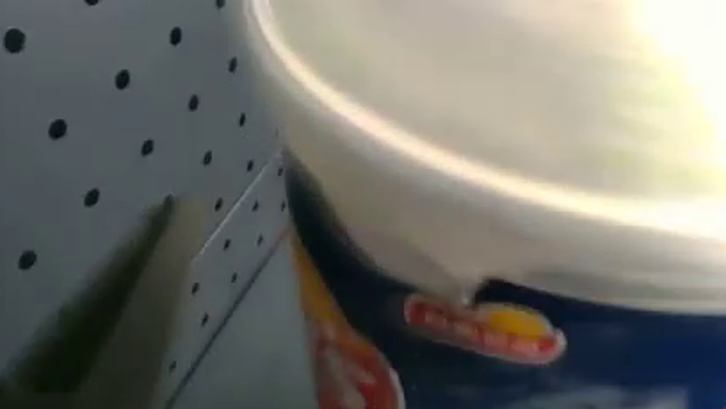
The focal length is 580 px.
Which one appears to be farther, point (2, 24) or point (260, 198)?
point (260, 198)

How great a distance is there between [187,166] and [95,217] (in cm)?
4.8

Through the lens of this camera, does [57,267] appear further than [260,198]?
No

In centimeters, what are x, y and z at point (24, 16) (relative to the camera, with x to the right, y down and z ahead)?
(-8.2, -4.5, 14.7)

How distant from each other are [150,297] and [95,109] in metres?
0.097

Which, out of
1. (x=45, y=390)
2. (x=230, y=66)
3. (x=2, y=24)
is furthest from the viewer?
(x=230, y=66)

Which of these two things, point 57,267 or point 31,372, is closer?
point 31,372

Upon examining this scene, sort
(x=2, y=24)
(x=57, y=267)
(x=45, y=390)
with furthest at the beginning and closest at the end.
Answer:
(x=57, y=267), (x=2, y=24), (x=45, y=390)

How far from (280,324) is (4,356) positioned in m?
0.129

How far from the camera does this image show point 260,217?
290mm

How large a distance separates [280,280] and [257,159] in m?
0.063

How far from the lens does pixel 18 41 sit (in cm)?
14.7

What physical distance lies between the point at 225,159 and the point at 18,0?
112mm

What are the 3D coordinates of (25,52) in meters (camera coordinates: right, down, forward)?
(-0.084, -0.038, 0.149)

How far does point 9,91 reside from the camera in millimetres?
147

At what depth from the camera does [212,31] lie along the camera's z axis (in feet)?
0.730

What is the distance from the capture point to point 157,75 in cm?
19.8

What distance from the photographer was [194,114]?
22.2cm

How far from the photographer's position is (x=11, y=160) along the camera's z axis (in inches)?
5.98

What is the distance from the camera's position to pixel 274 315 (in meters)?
0.277

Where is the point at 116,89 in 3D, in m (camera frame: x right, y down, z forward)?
(-0.075, -0.034, 0.182)

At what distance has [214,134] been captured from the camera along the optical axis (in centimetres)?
23.8

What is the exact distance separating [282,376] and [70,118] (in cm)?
13.9
